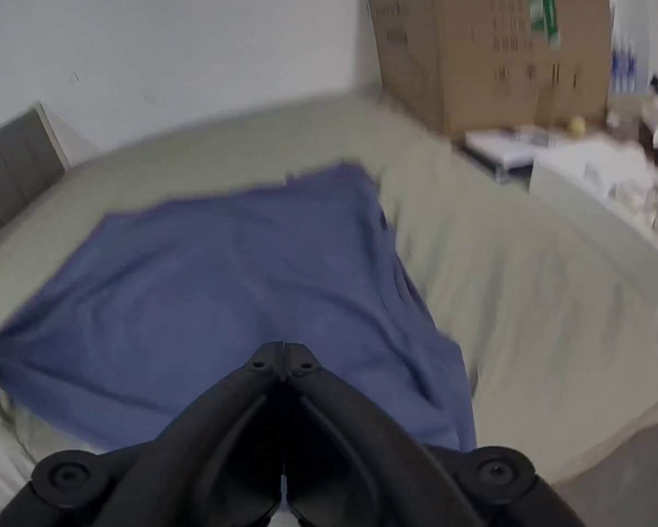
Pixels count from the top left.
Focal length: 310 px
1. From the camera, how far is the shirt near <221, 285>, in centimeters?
36.2 cm
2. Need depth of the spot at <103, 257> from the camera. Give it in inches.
17.1 in
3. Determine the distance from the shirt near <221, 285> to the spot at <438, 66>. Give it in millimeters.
574 mm
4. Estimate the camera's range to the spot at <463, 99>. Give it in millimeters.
568 mm
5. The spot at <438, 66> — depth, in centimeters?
52.2 cm
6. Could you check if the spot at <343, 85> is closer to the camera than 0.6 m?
No
